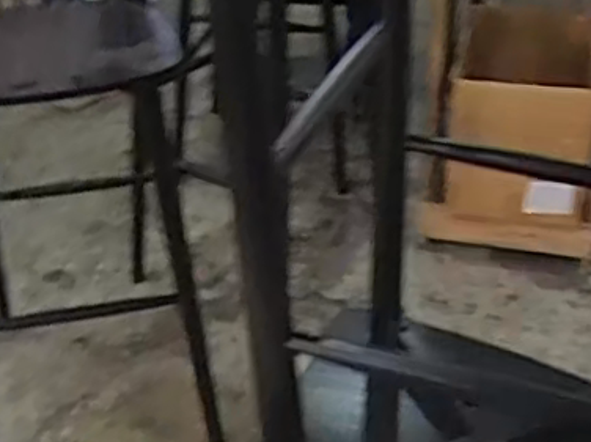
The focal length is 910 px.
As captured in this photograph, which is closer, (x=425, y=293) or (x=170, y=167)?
(x=170, y=167)

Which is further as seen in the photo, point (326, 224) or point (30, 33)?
point (326, 224)

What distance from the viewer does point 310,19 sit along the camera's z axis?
2407mm

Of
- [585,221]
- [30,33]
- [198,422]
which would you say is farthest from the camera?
[585,221]

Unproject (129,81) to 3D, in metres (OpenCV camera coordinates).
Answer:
(-0.247, -0.209, 1.352)

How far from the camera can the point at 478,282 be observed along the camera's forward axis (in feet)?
7.11

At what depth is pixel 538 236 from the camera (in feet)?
6.93

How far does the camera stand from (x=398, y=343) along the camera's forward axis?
1.08 meters

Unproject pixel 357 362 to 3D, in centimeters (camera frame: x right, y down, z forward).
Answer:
(4.9, 11.1, 71.3)

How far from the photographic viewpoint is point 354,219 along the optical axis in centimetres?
237.0

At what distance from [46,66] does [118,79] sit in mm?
103

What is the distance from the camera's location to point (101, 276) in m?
2.17

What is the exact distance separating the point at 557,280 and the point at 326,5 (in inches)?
36.22

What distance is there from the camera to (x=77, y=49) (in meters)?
1.37

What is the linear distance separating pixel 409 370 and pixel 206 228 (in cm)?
153.4

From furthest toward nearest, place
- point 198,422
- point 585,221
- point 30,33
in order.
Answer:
point 585,221, point 198,422, point 30,33

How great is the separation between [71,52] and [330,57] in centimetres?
130.8

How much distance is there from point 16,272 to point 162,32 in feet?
3.09

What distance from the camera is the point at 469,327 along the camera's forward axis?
78.49 inches

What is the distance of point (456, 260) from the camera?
214.6 cm

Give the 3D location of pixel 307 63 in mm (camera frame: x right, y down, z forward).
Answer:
(33, -430, 2462)

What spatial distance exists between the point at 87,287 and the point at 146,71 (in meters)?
0.92

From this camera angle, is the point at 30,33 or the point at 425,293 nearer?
the point at 30,33
